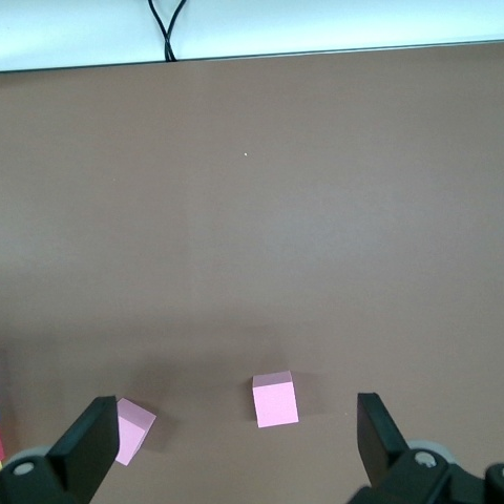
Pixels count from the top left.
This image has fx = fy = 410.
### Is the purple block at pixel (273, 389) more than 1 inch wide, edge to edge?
Yep.

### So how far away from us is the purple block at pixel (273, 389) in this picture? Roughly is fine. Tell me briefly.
24 inches from the camera.

